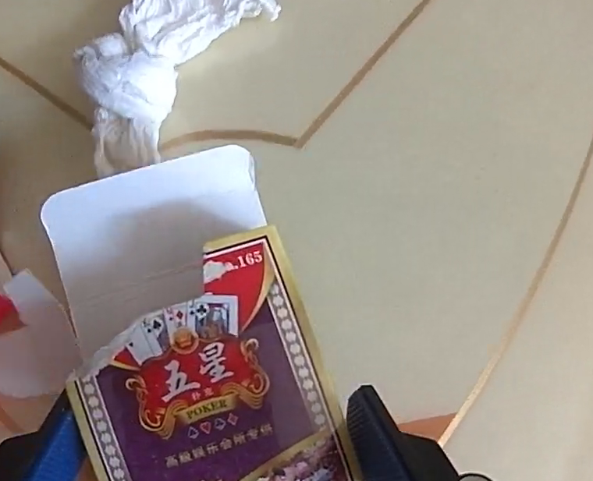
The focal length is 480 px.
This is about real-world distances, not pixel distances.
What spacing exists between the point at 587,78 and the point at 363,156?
0.140m

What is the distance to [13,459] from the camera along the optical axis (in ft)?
0.237

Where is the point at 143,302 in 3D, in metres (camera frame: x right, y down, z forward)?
(-0.038, 0.016, 0.116)

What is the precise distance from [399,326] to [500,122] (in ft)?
0.324

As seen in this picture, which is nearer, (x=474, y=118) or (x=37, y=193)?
(x=37, y=193)

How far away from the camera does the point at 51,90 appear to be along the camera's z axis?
17.2 centimetres

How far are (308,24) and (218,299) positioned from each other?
139 mm

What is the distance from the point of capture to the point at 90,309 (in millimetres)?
112

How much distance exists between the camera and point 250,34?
0.615 ft

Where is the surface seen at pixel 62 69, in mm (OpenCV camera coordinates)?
(-95, -74, 176)

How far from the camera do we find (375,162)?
0.172 meters

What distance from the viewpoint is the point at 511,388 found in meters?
0.150

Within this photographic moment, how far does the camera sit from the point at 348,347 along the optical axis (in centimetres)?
15.0

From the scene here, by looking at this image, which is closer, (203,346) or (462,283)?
(203,346)

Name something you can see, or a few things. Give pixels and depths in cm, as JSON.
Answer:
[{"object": "round cream counter", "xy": [459, 73], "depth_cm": 19.1}]

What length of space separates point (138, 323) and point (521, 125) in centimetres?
17.1

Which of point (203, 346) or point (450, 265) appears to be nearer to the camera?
point (203, 346)

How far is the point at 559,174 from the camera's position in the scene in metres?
0.180
